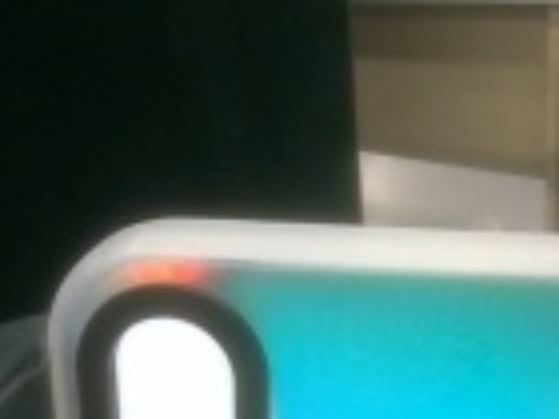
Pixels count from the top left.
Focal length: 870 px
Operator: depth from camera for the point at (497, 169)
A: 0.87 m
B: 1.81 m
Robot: B
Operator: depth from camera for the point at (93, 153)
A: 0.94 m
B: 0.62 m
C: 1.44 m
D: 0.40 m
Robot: C
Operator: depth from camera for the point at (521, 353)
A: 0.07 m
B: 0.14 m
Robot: A
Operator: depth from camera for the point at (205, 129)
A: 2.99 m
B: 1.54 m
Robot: B
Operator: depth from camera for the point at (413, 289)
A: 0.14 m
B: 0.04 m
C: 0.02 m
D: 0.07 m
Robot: D
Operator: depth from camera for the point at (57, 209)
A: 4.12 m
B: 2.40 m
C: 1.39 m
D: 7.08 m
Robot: C
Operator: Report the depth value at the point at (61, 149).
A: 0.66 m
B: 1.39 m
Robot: B
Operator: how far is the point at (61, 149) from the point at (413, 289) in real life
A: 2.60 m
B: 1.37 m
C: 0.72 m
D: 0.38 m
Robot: B
